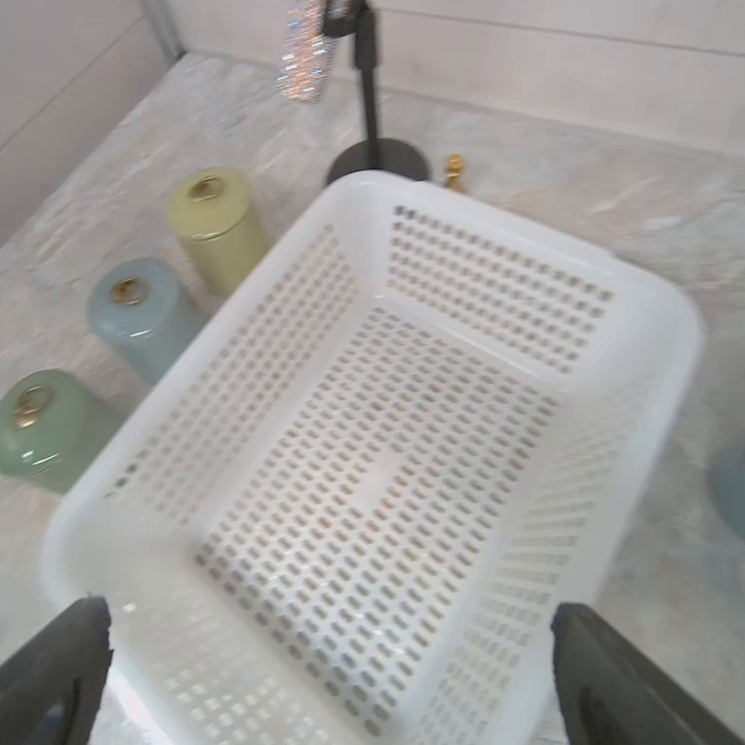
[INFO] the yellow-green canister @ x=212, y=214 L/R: Left
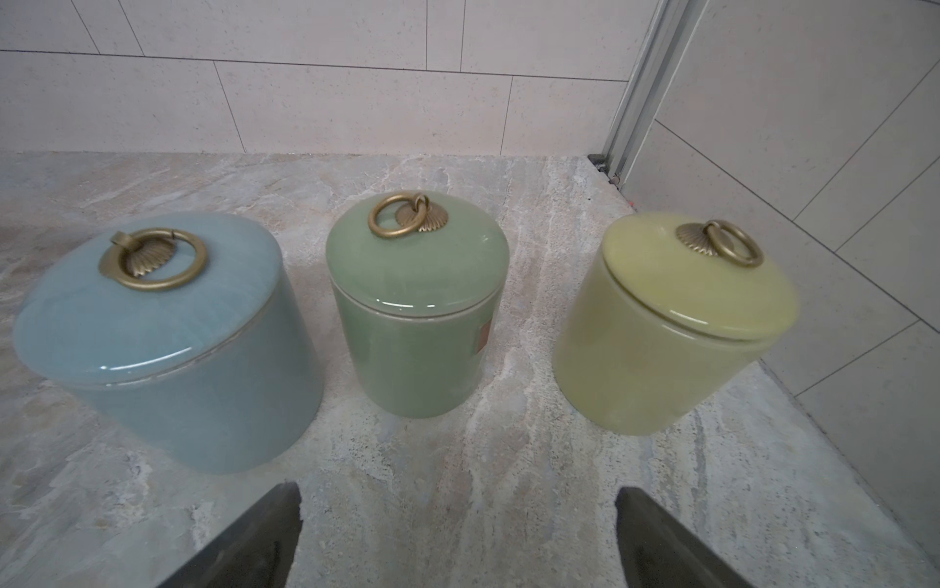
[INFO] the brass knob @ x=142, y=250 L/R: Left
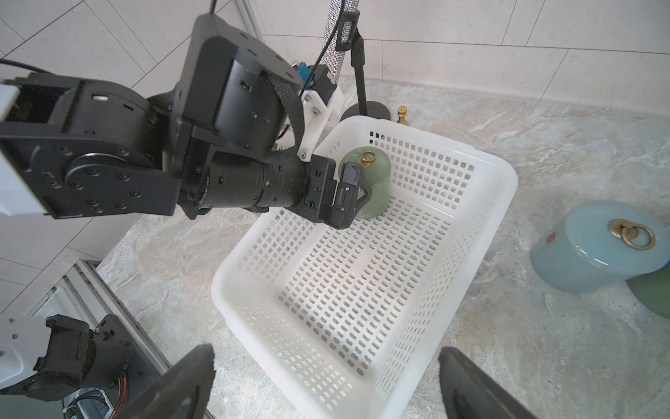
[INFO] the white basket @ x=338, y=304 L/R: Right
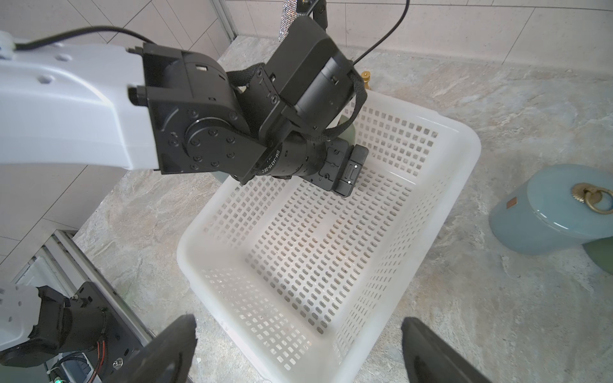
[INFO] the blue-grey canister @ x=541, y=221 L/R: Right
